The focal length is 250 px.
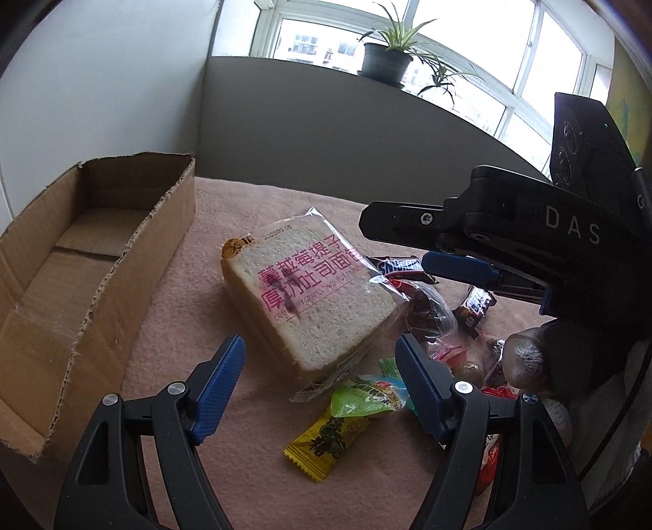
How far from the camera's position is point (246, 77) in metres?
0.511

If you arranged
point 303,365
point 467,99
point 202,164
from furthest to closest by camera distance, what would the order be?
point 467,99 → point 202,164 → point 303,365

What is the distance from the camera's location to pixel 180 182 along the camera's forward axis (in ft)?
0.516

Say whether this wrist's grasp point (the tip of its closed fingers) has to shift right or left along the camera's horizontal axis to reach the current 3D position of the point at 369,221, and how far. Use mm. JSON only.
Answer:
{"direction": "right", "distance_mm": 23}

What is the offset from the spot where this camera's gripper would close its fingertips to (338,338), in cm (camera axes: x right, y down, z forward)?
(1.0, 0.4, 0.7)

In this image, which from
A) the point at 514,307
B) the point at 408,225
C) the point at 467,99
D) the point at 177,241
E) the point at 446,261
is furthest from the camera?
the point at 467,99

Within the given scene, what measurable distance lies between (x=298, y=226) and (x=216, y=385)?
0.126 metres

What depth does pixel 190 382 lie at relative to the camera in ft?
0.250

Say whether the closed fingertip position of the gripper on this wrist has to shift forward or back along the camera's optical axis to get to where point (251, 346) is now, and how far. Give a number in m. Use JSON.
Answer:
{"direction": "forward", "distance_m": 0.022}

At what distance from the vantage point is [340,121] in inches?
24.37

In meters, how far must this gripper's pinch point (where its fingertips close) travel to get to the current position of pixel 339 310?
0.025

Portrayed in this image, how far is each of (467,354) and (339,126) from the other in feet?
2.167

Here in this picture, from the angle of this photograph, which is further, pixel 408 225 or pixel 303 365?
pixel 303 365

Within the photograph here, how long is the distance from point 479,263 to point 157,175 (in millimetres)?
289

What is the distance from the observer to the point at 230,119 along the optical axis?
592 millimetres

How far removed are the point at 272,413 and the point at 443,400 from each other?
3.77 inches

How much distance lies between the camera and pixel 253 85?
1.740 ft

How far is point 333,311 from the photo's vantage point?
14.9cm

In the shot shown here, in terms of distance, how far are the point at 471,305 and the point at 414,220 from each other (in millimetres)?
165

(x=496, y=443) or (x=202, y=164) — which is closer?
(x=496, y=443)

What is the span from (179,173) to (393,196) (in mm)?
722

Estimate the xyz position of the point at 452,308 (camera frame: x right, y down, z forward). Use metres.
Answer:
(0.133, 0.038, 0.228)

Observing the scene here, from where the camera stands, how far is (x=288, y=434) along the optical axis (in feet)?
0.383

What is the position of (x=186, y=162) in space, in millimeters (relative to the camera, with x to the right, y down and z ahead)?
(-127, -102, 195)

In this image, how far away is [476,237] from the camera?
70 mm

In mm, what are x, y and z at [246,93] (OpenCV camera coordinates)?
(-207, -492, 543)

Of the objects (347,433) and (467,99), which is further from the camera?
(467,99)
